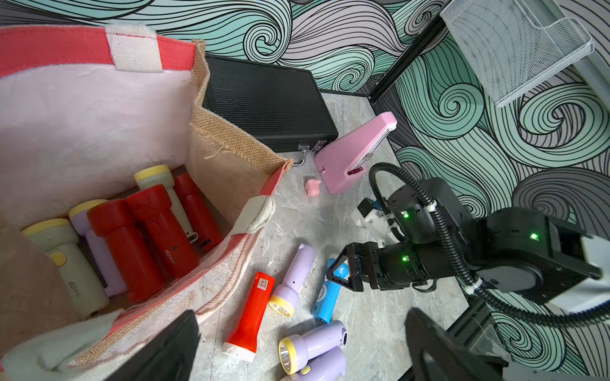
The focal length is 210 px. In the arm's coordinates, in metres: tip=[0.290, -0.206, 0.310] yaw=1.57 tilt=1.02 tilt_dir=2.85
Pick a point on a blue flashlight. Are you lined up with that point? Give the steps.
Blue flashlight: at (322, 308)
Where the gripper would land if it went straight down: (219, 315)
Offset right in the picture ≈ 0.177 m
Offset up in the picture ≈ 0.009 m
Picture right, in the arm's axes = (cos(yaw), sin(yaw)) = (cos(1.57), sin(1.57)) = (0.001, 1.000)
Picture up, in the arm's axes = (-sin(yaw), cos(yaw)) = (-1.000, 0.001)
Move = offset right × picture right + offset up × picture up = 0.177 × (0.001, 1.000) + 0.009 × (-1.000, 0.001) = (-0.009, 0.177) m
New position = tip + move = (0.290, -0.206) + (-0.009, 0.177) = (0.281, -0.029) m
Length of the move = √((-0.009)² + 0.177²) = 0.177 m
Lined up (within 0.02 m)? 0.177 ≥ 0.02, so no
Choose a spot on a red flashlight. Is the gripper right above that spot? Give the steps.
Red flashlight: at (111, 217)
Where the gripper would land if it went straight down: (219, 315)
Offset right in the picture ≈ -0.151 m
Offset up in the picture ≈ 0.098 m
Picture right, in the arm's axes = (cos(yaw), sin(yaw)) = (cos(1.57), sin(1.57)) = (0.001, 1.000)
Picture up, in the arm's axes = (-sin(yaw), cos(yaw)) = (-1.000, 0.001)
Move = offset right × picture right + offset up × picture up = -0.151 × (0.001, 1.000) + 0.098 × (-1.000, 0.001) = (-0.098, -0.151) m
New position = tip + move = (0.290, -0.206) + (-0.098, -0.151) = (0.192, -0.357) m
Length of the move = √((-0.098)² + (-0.151)²) = 0.180 m
Lined up (within 0.02 m)? 0.180 ≥ 0.02, so no
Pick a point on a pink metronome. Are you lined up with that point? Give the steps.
Pink metronome: at (340, 159)
Where the gripper would land if it went straight down: (219, 315)
Offset right in the picture ≈ 0.208 m
Offset up in the picture ≈ 0.298 m
Picture right, in the arm's axes = (cos(yaw), sin(yaw)) = (cos(1.57), sin(1.57)) = (0.001, 1.000)
Picture up, in the arm's axes = (-sin(yaw), cos(yaw)) = (-1.000, 0.001)
Move = offset right × picture right + offset up × picture up = 0.208 × (0.001, 1.000) + 0.298 × (-1.000, 0.001) = (-0.298, 0.208) m
New position = tip + move = (0.290, -0.206) + (-0.298, 0.208) = (-0.008, 0.002) m
Length of the move = √((-0.298)² + 0.208²) = 0.363 m
Lined up (within 0.02 m)? 0.363 ≥ 0.02, so no
